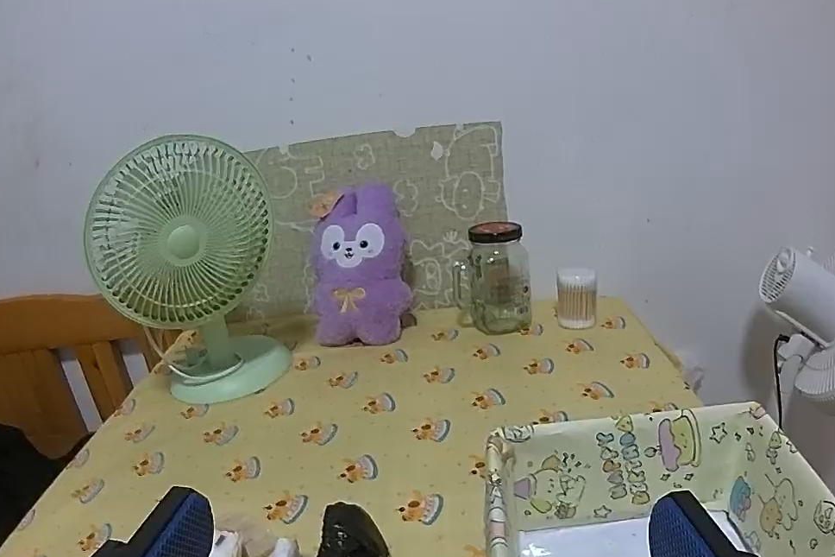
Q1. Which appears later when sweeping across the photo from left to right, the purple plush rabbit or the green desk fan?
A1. the purple plush rabbit

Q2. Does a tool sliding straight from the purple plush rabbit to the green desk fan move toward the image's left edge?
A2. yes

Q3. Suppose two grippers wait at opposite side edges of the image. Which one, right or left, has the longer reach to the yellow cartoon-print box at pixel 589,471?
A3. left

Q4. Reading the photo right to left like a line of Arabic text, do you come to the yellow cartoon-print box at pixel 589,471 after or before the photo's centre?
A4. before

